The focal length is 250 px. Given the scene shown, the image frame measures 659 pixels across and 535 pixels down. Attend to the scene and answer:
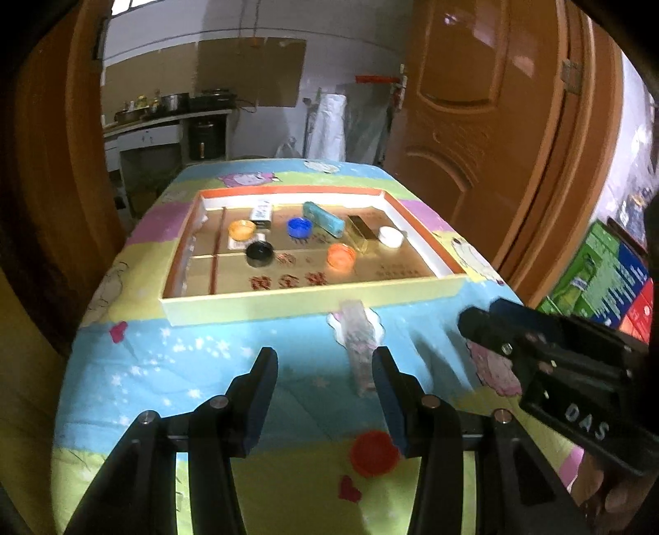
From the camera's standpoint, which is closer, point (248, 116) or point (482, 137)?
point (482, 137)

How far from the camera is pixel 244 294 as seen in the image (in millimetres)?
183

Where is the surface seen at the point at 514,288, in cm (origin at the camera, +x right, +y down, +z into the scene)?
(51.3, 0.2, 55.3)

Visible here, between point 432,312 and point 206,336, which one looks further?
point 432,312

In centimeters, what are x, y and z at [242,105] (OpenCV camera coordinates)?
(-66.8, -145.7, 155.1)

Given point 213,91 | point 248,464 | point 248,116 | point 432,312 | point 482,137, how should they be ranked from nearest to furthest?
point 248,464 < point 432,312 < point 482,137 < point 213,91 < point 248,116

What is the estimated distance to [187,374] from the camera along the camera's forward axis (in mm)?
158

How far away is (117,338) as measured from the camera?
0.531ft

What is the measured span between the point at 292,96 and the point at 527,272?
2.08m

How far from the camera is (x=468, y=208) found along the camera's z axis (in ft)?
2.16

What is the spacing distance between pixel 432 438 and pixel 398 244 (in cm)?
28.3

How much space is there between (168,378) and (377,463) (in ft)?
0.51

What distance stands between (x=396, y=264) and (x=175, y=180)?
492mm

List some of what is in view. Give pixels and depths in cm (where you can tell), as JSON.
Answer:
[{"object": "black cap", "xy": [260, 253], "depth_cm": 24.9}, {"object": "red cap", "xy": [374, 453], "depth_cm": 12.9}, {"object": "clear plastic tube", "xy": [359, 342]}, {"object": "teal tube", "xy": [324, 218], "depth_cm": 30.9}, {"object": "orange cap", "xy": [340, 255], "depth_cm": 27.4}, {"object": "blue cap", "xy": [299, 227], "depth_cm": 29.3}]

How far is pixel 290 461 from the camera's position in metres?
0.13

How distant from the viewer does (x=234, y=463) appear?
121mm

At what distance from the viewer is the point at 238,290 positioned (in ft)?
0.74

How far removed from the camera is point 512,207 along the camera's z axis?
0.49 meters
